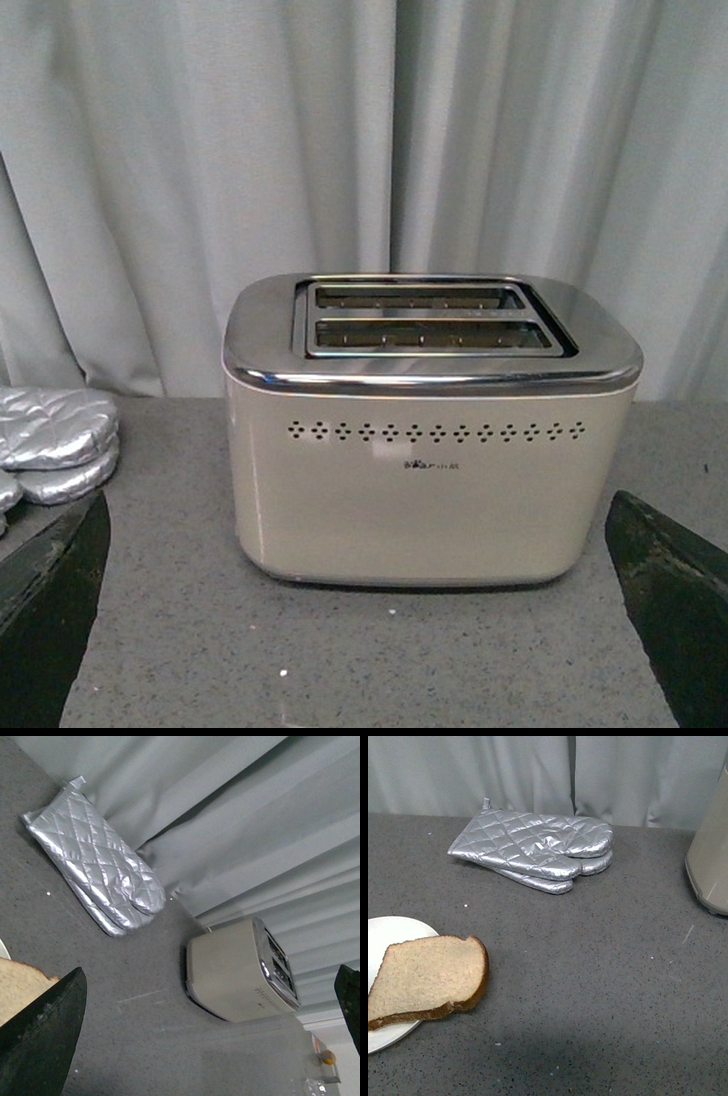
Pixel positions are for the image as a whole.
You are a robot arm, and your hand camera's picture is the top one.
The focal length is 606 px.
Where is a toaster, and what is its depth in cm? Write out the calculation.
Pixel: (433, 441)
Edge pixels: (229, 428), (620, 432)
Span in the image = √((620 - 229)² + (432 - 428)²) = 391 px
True span ≈ 23.1 cm
Depth = focal length × true span / span in the image = 606 × 23.1 / 391 = 35.8 cm
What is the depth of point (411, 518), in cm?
37.6
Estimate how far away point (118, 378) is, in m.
0.619
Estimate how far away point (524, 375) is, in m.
0.325
